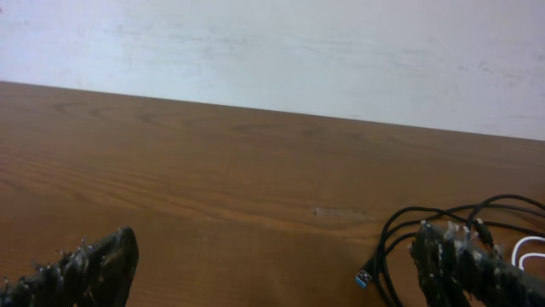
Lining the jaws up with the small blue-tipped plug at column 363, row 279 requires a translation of 9 centimeters right and 16 centimeters down.
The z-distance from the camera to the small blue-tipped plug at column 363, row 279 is 27 centimeters.
